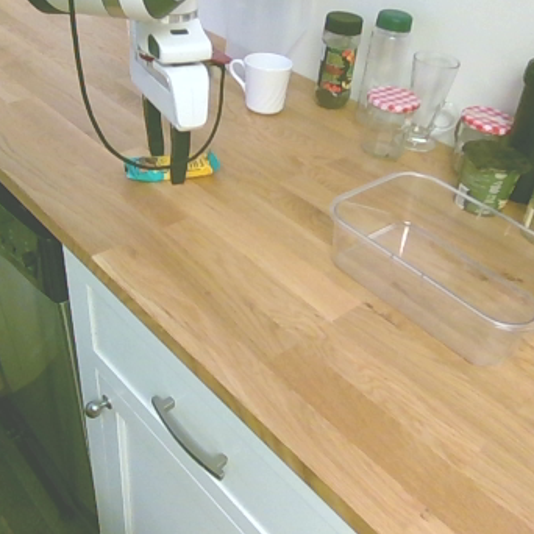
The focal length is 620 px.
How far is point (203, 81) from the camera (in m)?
0.726
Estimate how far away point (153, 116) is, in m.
0.865
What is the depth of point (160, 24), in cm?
72.1
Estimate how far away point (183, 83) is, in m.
0.715
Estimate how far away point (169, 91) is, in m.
0.745
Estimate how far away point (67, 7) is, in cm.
65.3
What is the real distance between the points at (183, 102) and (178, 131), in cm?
6.4
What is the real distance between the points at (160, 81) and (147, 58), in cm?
3.1
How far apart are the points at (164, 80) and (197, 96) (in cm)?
6.0
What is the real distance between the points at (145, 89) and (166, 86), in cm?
8.5
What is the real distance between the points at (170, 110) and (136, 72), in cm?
13.5
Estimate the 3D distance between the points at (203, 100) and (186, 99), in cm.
2.2
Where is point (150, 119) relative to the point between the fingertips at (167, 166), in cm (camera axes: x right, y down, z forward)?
-2.3, -6.5, -0.7
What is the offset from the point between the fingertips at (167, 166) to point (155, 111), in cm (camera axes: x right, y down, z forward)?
-1.6, -7.5, -1.0
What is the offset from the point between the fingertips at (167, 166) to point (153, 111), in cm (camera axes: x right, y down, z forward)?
-1.8, -7.5, -1.1
